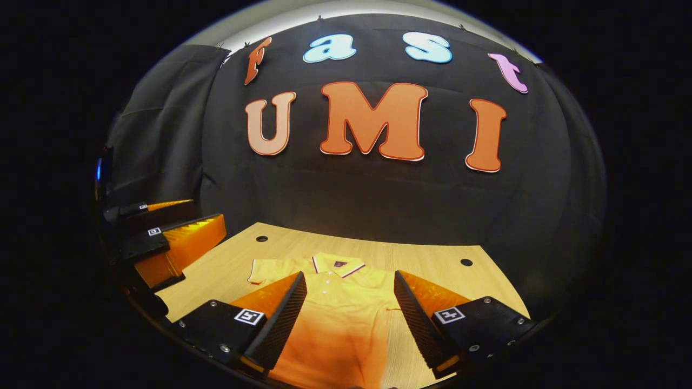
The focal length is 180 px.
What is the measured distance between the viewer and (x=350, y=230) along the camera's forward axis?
69.8cm

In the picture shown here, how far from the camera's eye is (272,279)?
39.5 centimetres

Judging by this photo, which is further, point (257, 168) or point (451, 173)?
point (257, 168)

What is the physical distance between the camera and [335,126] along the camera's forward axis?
0.532m

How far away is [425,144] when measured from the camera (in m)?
0.494

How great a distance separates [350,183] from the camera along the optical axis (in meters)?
0.615

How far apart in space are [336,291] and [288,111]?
2.246 ft

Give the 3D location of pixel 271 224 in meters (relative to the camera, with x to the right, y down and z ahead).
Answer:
(-0.375, 0.141, 0.794)

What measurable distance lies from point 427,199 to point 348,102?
46.5 cm

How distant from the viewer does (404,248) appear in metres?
0.613

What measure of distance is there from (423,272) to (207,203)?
0.926m

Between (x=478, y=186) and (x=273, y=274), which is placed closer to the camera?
(x=273, y=274)

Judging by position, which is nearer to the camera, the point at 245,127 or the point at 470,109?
the point at 470,109

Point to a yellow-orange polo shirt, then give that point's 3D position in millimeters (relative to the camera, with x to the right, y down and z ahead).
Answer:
[334,319], at (-25, 283, 280)

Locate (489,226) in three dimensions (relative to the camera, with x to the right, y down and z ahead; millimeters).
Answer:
(606, 132, 545)

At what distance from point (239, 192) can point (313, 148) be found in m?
0.426

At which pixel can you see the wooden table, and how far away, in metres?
(443, 259), 0.515 metres

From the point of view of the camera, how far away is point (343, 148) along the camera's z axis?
1.840 ft

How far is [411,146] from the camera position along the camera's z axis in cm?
50.7
